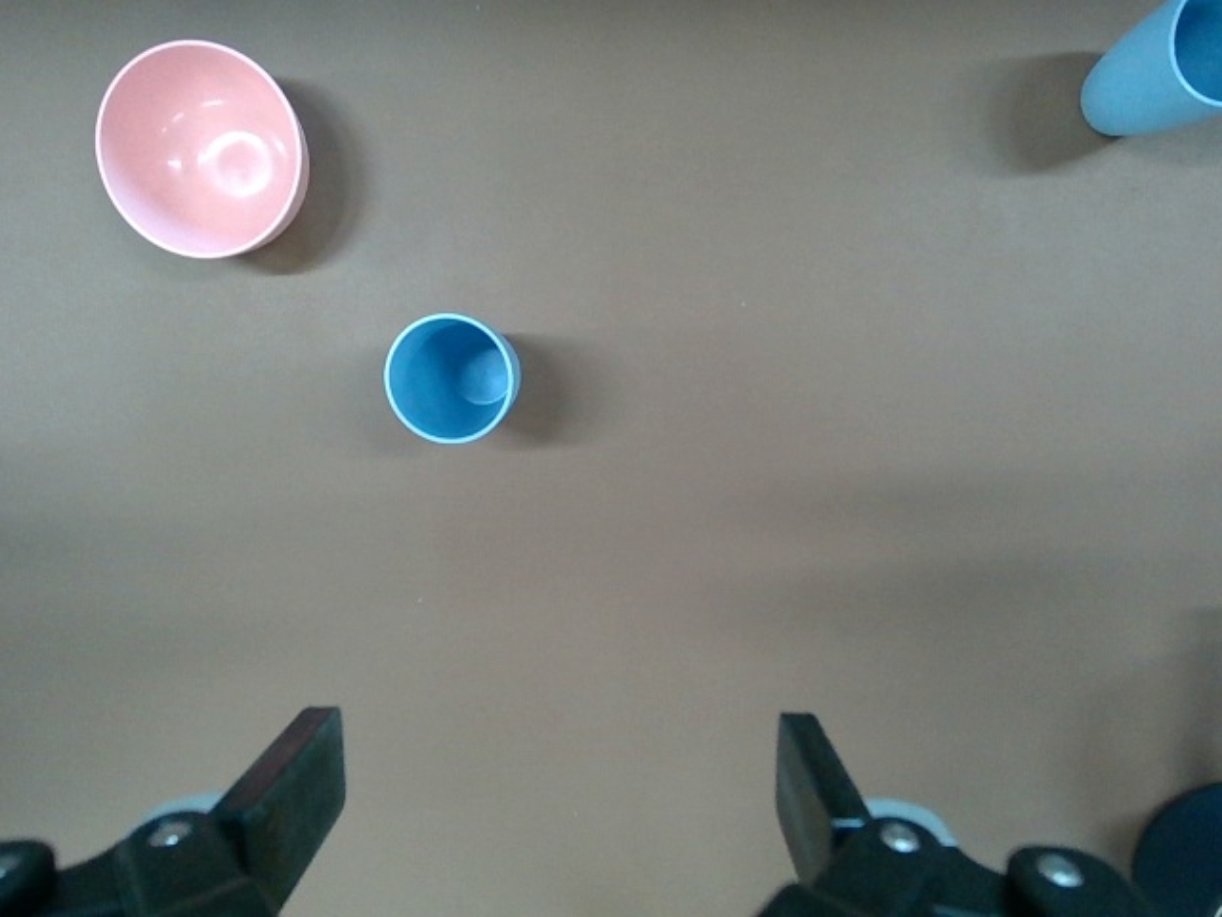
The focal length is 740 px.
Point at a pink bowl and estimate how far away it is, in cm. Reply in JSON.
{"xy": [201, 144], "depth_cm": 51.4}
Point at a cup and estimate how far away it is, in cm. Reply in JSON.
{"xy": [451, 377], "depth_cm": 54.7}
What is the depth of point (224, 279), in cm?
54.5
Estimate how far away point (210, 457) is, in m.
0.567
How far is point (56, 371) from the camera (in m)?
0.557
